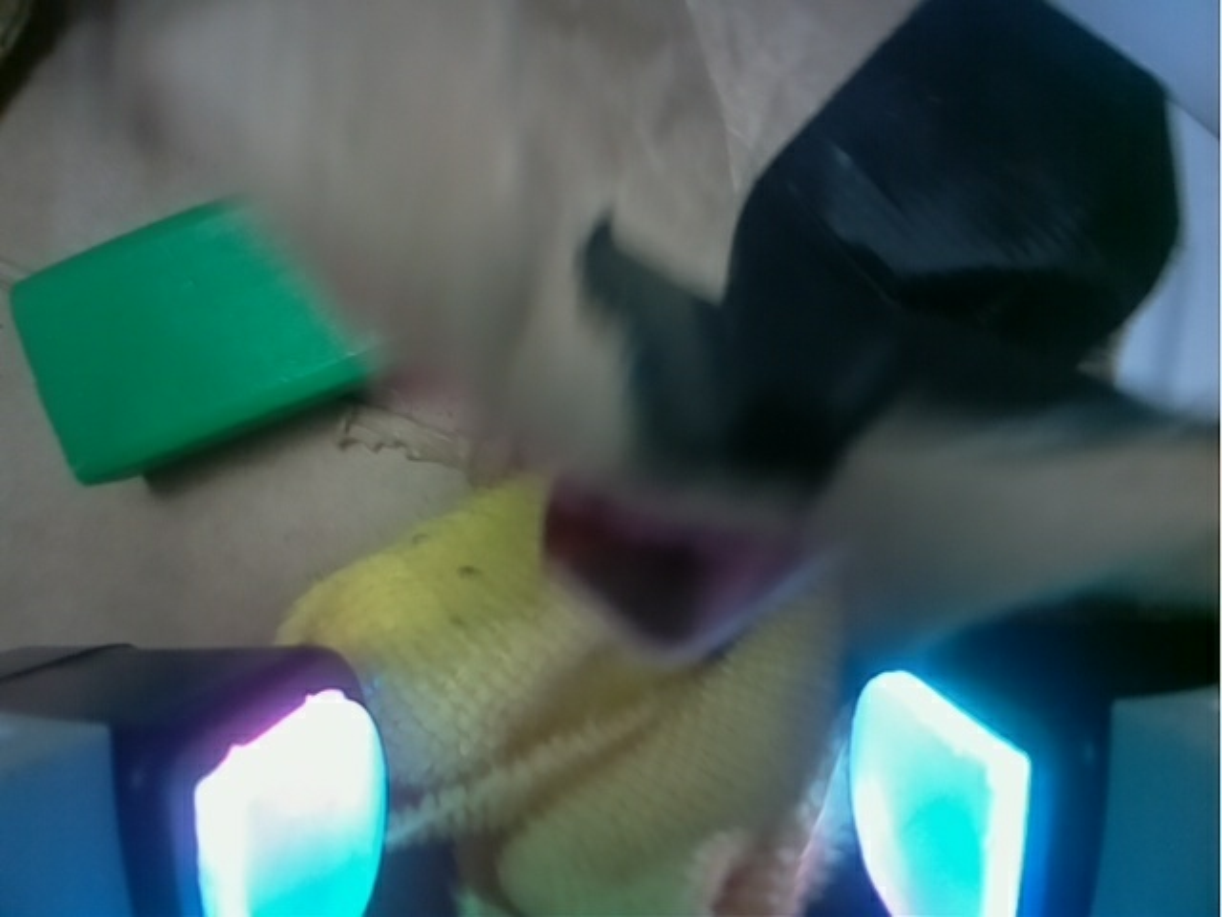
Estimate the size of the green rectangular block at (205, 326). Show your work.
Actual size ~ 3.9 cm
Edges: (38, 392), (312, 284)
Apparent size = sqrt((312 - 38)**2 + (392 - 284)**2) = 295 px
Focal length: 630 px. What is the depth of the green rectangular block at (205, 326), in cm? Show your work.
Distance from the camera = focal length * actual size / apparent size = 630 * 3.9 / 295 = 8.3 cm
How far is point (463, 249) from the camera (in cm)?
9.7
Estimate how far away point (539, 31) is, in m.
0.096
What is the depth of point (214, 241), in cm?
8.0
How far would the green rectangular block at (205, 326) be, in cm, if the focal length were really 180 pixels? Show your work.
Distance from the camera = focal length * actual size / apparent size = 180 * 3.9 / 295 = 2.4 cm
